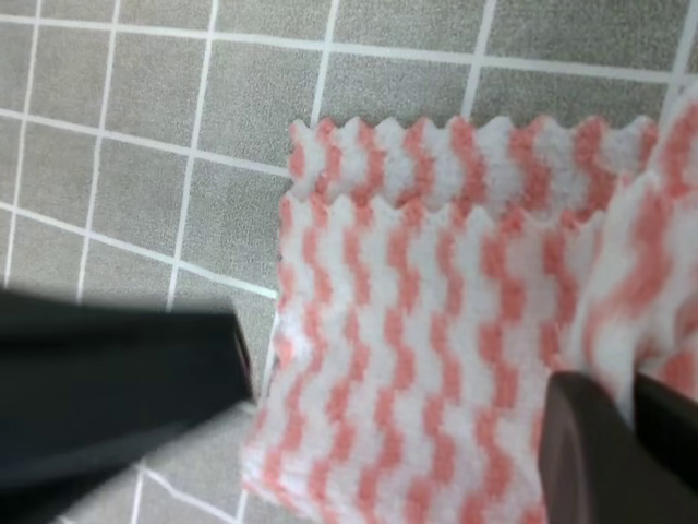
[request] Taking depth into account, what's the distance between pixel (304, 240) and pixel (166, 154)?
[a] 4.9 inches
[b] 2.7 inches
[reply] b
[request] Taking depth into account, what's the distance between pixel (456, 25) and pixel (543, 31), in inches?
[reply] 0.9 inches.
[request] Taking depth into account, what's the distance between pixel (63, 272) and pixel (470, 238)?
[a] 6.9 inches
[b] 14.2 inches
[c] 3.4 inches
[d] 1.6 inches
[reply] a
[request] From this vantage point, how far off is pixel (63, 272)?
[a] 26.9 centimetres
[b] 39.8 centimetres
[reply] a
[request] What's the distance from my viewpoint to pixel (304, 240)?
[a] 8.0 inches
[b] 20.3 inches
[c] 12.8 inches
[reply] a
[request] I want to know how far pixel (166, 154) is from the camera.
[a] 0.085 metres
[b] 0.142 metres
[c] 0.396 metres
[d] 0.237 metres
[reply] d
